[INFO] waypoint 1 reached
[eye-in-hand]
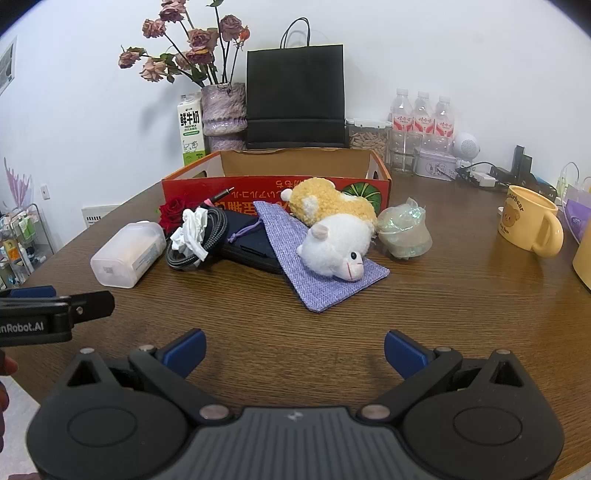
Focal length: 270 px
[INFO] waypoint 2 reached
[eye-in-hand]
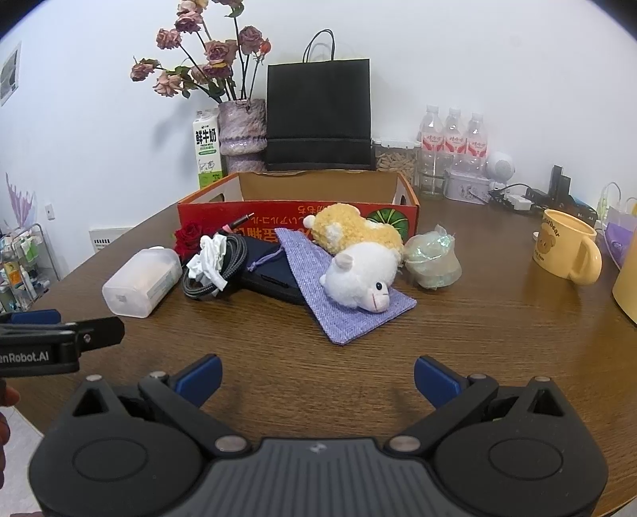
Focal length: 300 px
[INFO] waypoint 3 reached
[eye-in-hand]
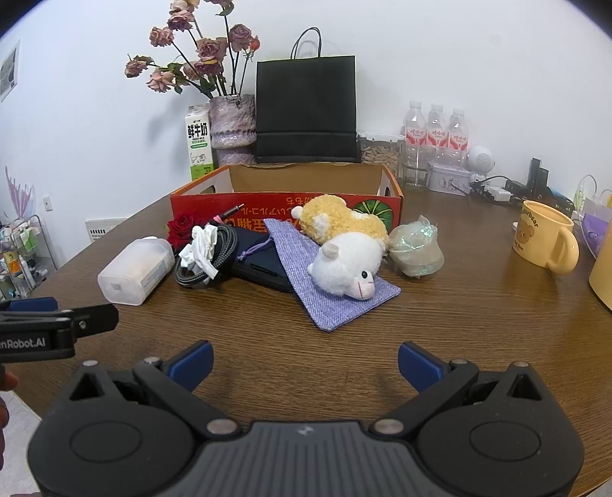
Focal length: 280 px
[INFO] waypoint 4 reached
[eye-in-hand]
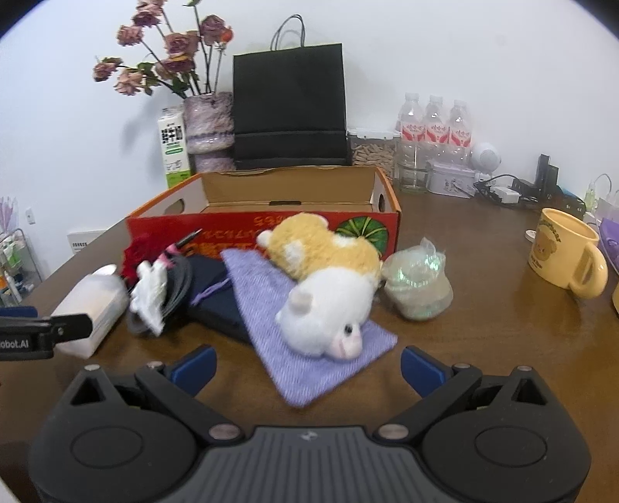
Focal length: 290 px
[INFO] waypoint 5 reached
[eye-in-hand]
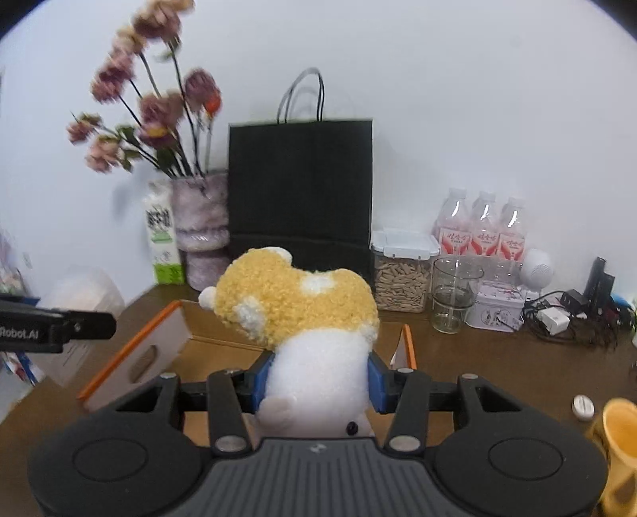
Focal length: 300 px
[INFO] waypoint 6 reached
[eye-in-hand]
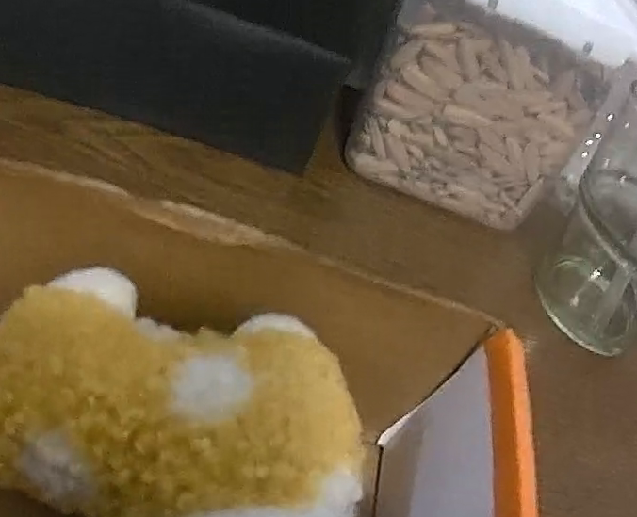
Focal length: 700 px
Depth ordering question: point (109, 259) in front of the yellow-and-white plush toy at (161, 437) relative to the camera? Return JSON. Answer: {"result": false}
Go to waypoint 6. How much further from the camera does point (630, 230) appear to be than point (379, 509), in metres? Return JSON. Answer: {"result_m": 0.099}
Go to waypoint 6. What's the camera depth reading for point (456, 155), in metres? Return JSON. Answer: {"result_m": 0.323}
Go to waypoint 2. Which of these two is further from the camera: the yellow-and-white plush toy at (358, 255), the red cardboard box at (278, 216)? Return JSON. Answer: {"result": "red cardboard box"}
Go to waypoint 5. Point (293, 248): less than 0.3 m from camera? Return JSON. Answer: {"result": false}
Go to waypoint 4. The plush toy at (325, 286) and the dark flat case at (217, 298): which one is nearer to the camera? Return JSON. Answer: {"result": "plush toy"}
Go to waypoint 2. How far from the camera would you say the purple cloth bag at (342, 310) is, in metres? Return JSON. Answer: {"result_m": 0.266}
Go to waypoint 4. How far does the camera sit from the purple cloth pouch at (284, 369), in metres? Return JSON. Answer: {"result_m": 0.193}
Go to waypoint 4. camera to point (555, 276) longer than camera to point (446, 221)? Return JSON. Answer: {"result": false}
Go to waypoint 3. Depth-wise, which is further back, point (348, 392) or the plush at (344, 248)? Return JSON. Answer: {"result": "plush at (344, 248)"}
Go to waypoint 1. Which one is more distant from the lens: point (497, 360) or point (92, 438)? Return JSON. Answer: {"result": "point (497, 360)"}
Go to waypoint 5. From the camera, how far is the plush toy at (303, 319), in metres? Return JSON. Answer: {"result_m": 0.142}
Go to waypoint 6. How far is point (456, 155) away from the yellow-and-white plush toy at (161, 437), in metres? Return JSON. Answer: {"result_m": 0.218}
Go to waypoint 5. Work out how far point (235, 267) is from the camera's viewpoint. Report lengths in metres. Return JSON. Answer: {"result_m": 0.164}
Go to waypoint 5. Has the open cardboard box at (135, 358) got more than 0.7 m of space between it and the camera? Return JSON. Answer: {"result": false}
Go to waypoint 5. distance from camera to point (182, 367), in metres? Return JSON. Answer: {"result_m": 0.384}
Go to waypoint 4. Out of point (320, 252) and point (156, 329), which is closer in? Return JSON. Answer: {"result": "point (156, 329)"}
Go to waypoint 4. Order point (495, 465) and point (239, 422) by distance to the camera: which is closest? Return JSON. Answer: {"result": "point (495, 465)"}
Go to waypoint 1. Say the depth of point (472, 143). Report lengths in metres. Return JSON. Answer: {"result_m": 0.594}
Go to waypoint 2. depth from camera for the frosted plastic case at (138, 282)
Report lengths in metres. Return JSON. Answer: {"result_m": 0.272}
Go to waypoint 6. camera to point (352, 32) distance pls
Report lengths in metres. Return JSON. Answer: {"result_m": 0.283}
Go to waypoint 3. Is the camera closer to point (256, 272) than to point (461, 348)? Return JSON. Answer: {"result": false}
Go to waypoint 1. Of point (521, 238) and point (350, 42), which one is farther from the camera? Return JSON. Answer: {"result": "point (350, 42)"}
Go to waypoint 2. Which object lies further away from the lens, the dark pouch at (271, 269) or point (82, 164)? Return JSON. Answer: {"result": "point (82, 164)"}
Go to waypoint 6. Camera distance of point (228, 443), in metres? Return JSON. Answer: {"result_m": 0.151}
